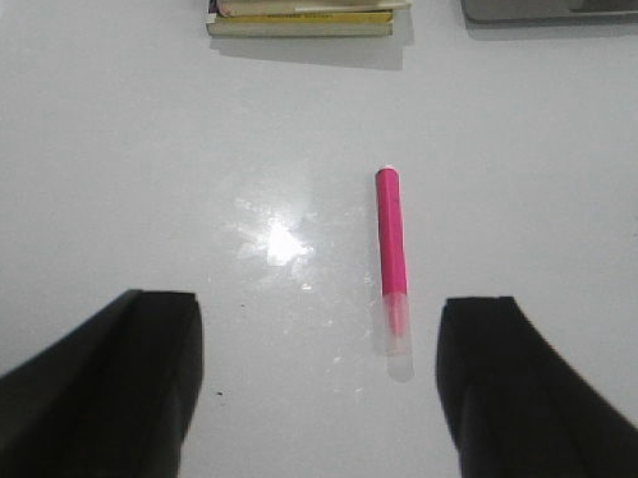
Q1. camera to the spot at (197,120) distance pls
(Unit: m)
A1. 0.471 metres

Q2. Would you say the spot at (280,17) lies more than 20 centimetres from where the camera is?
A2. yes

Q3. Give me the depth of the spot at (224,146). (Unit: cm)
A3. 45.8 centimetres

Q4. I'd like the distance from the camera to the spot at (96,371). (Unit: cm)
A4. 9.2 centimetres

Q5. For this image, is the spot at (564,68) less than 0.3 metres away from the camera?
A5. no

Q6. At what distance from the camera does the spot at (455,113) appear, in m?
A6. 0.468 metres

